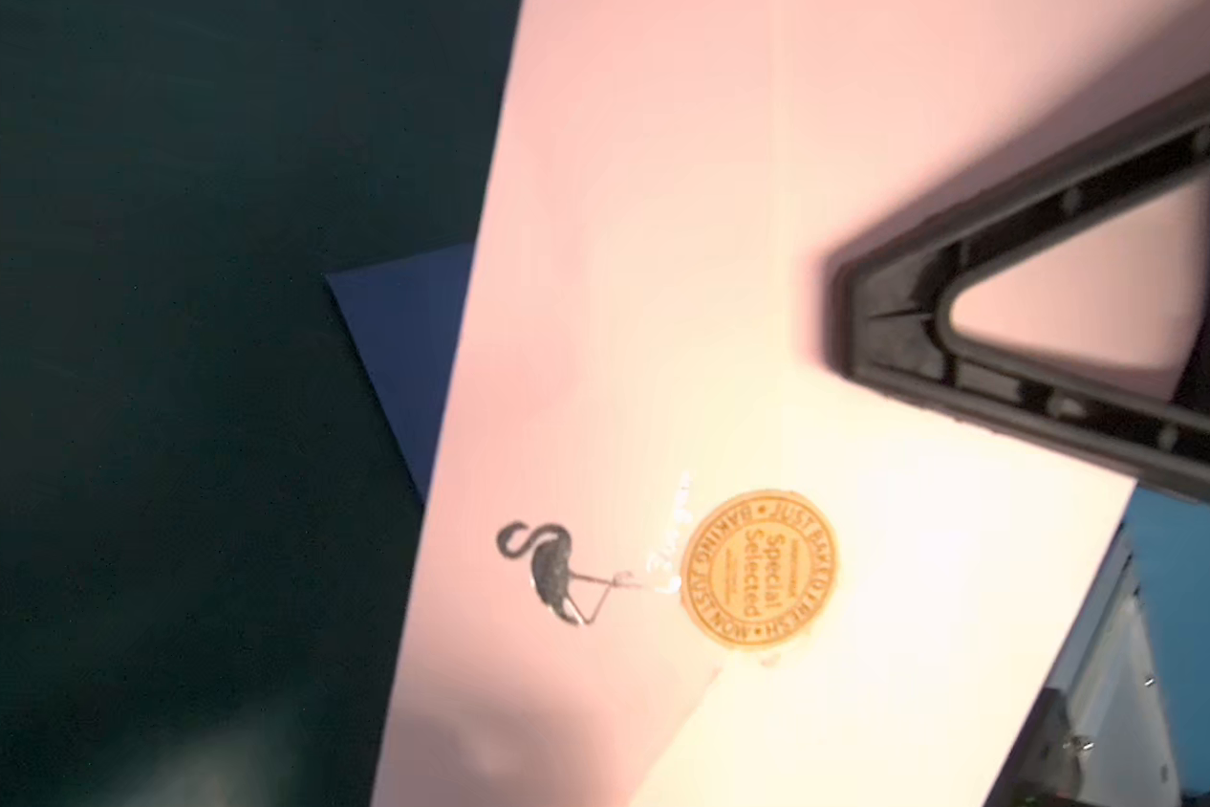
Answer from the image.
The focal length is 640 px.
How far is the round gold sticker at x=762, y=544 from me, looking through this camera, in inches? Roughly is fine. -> 4 in
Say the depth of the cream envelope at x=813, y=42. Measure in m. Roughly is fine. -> 0.08 m
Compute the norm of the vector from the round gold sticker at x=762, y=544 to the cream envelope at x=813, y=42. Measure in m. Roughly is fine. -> 0.07 m
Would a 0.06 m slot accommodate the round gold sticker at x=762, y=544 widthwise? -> Yes
